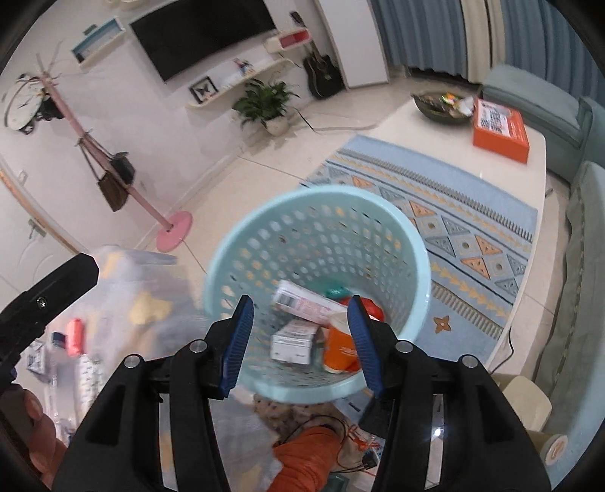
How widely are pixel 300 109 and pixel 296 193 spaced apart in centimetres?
210.1

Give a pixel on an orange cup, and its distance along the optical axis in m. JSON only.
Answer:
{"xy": [340, 350], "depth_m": 0.338}

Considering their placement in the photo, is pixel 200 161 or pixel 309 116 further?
pixel 309 116

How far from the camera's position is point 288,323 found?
1.226 ft

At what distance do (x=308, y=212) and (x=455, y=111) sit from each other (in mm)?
783

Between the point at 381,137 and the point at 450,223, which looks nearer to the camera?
the point at 450,223

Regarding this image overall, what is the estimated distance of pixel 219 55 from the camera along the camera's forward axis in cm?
126.0

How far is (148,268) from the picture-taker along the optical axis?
0.24 m

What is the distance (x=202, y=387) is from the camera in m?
0.06

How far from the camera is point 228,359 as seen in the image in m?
0.07

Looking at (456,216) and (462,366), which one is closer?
(462,366)

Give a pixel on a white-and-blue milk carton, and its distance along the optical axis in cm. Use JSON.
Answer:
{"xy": [295, 340], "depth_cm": 30.3}

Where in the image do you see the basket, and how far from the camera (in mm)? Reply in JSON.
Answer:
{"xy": [317, 196], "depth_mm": 312}

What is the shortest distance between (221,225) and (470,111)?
1.44 meters

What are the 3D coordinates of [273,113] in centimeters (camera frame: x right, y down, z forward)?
(-22.5, -102.5, 159.1)

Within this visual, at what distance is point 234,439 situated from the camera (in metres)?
0.15

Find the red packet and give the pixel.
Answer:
(73, 337)

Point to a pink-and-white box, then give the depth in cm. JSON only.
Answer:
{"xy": [306, 303], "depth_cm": 36.4}

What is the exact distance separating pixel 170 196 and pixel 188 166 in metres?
0.28

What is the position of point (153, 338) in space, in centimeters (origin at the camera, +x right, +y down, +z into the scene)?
(-13.5, 8.4, 16.8)

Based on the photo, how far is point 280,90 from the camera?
1.52m

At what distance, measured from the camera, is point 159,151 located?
1.38 metres
